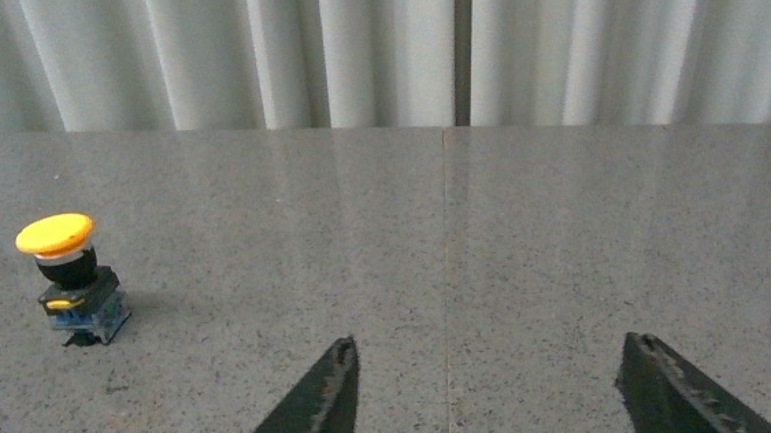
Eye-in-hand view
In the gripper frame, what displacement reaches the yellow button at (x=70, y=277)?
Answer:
left 21.4 centimeters, down 11.0 centimeters, forward 17.9 centimeters
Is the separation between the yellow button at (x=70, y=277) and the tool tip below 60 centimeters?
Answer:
yes
